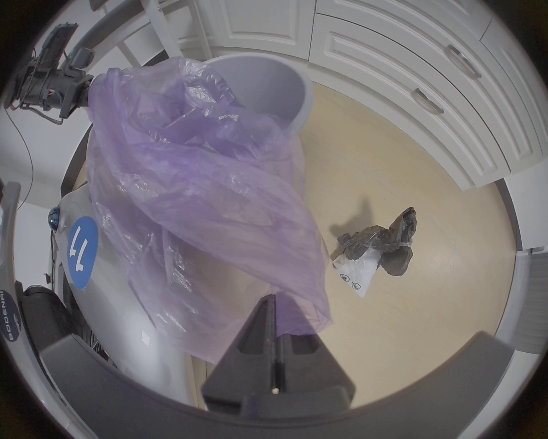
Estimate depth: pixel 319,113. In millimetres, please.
around 400 millimetres

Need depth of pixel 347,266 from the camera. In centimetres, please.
around 28.2 centimetres

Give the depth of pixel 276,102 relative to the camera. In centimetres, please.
around 21.0 centimetres

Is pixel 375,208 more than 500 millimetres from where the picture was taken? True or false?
false

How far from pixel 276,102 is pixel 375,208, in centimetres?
around 34.3 centimetres

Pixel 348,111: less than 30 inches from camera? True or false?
true

